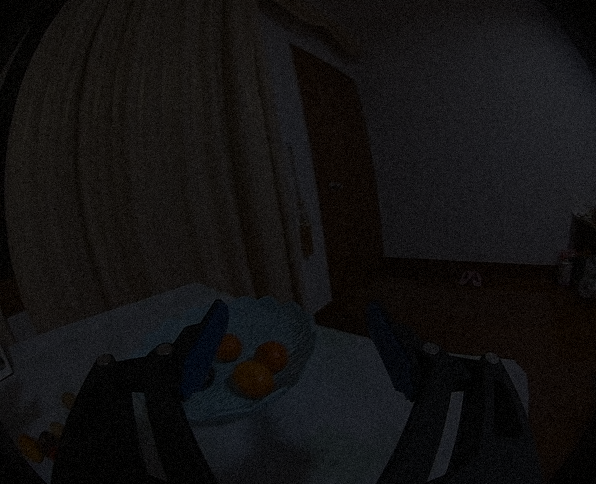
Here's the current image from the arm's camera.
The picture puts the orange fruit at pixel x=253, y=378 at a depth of 18.7 cm.
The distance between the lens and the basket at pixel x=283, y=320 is 28.5 cm.
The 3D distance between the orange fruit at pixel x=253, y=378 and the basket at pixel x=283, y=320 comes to 10.4 cm.
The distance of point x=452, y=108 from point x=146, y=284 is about 260.6 cm.
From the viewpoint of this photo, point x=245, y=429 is 15.3 cm away.
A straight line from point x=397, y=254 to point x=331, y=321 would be 115.9 cm long.
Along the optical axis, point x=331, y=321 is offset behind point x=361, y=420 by 148.8 cm.
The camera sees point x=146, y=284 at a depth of 63.4 cm.
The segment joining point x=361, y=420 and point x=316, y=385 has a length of 6.6 cm.
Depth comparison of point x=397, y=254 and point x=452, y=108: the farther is point x=397, y=254.
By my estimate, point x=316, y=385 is 20.4 cm from the camera.
